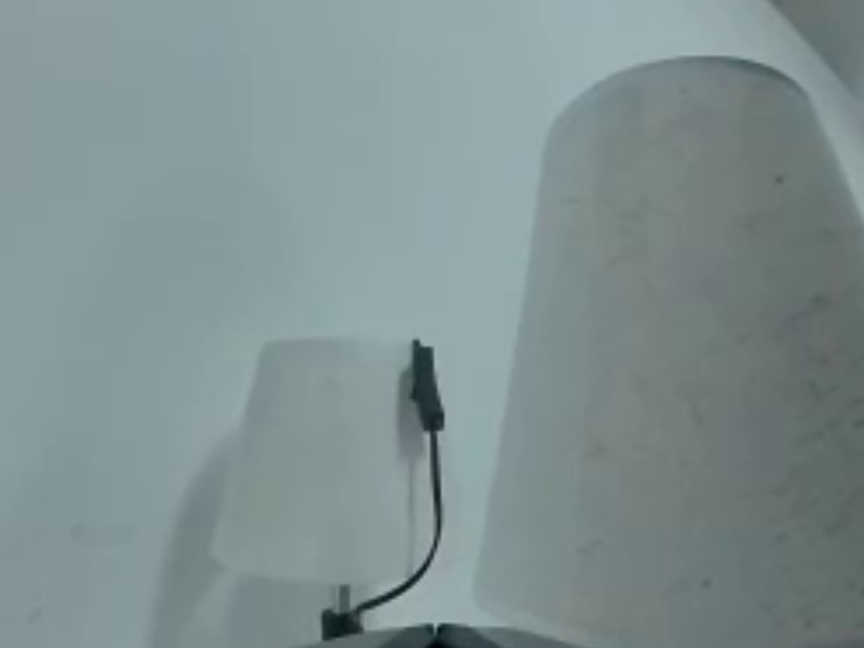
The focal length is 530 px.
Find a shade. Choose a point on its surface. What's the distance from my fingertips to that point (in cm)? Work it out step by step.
Where the fingertips would meet: pixel (485, 605), depth ≈ 11.0 cm
Shade: pixel (327, 439), depth ≈ 33.3 cm
Ahead = object depth − fingertip depth = 33.3 − 11.0 = 22.3 cm
Right of the fingertips ≈ -8.7 cm
Down from the fingertips ≈ -0.3 cm
Straight-line distance = √(ahead² + right² + down²) = √(22.3² + (-8.7)² + (-0.3)²) = 23.9 cm
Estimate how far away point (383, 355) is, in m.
0.366
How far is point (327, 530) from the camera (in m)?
0.313
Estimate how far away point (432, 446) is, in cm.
35.1
